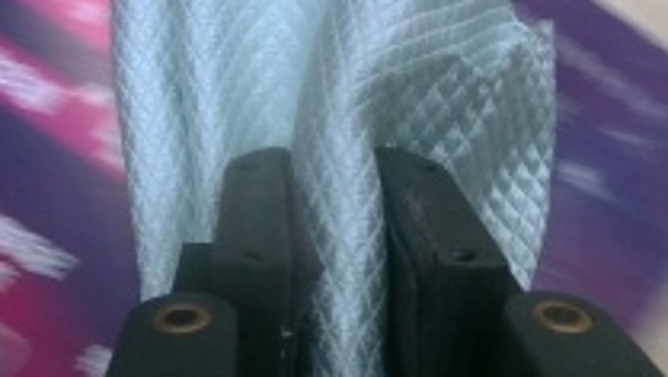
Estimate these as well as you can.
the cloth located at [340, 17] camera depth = 0.09 meters
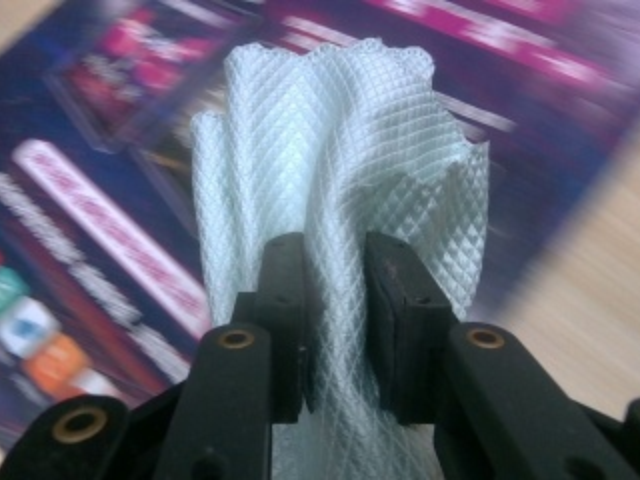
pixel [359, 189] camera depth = 0.09 meters
